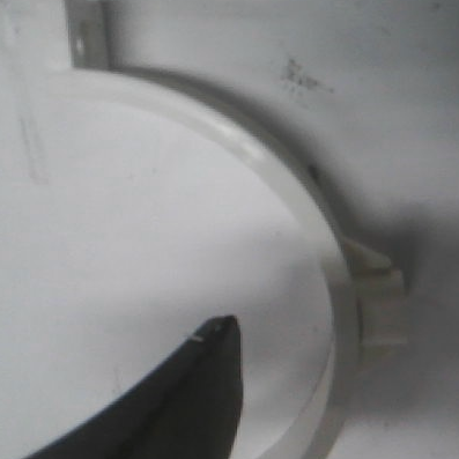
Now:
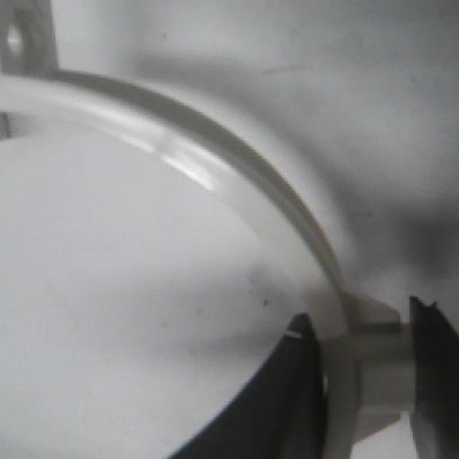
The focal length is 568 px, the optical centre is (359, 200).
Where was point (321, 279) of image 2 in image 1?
moved
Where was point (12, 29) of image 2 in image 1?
moved
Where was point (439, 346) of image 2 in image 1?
on the gripper
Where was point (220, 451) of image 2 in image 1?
on the gripper
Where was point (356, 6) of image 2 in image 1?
out of view
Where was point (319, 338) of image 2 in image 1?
on the gripper
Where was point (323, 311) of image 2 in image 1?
moved
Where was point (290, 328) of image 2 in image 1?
on the gripper
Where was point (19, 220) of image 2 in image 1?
out of view
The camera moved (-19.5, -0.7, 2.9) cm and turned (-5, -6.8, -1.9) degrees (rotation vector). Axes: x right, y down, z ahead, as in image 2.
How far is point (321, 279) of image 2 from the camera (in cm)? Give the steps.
Same point in image 1: it moved, so can't triangulate
Depth ≈ 10.2 cm
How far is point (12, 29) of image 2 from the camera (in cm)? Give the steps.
Same point in image 1: it moved, so can't triangulate
Depth ≈ 9.6 cm
